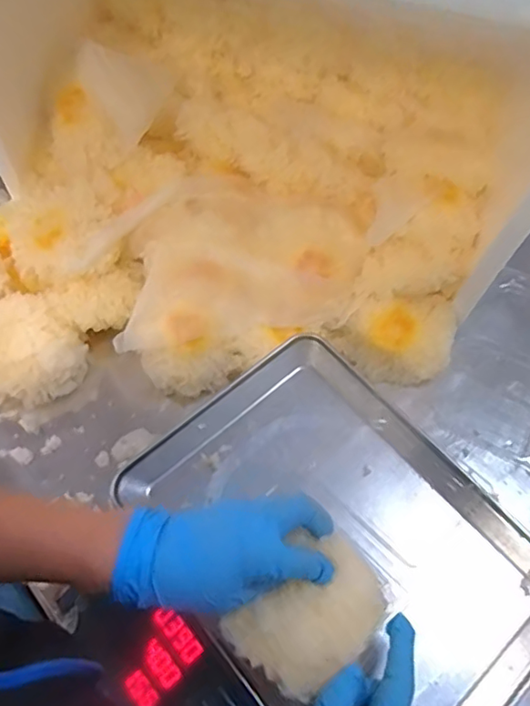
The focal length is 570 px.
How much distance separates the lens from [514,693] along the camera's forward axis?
0.41m

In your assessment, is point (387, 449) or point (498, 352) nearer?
point (387, 449)

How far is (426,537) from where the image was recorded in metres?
0.48

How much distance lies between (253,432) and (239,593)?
16.3 cm

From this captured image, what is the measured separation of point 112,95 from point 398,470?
0.49 m

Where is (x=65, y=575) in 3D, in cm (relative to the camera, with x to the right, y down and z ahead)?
(-12.5, 14.1, 37.5)

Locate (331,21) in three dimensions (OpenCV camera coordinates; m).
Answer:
(0.079, -0.387, 0.648)

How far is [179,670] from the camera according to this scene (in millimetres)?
479

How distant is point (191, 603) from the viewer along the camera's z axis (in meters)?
0.38

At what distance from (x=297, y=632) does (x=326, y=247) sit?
0.39 meters

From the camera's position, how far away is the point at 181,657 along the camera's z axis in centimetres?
47.4

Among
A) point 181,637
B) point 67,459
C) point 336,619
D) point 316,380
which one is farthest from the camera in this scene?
point 67,459

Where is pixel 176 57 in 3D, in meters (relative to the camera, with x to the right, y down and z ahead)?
(-0.106, -0.358, 0.687)

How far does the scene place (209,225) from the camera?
0.63 meters

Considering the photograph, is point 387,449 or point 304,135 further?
point 304,135

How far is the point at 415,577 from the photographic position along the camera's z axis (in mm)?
461

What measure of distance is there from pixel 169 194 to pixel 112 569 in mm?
420

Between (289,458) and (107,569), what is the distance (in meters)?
0.19

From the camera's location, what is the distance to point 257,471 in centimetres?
50.5

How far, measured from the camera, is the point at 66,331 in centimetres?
65.0

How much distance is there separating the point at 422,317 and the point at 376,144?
0.23 meters

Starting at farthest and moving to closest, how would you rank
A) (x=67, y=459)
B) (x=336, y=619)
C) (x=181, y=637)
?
1. (x=67, y=459)
2. (x=181, y=637)
3. (x=336, y=619)

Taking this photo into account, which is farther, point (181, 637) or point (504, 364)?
point (504, 364)
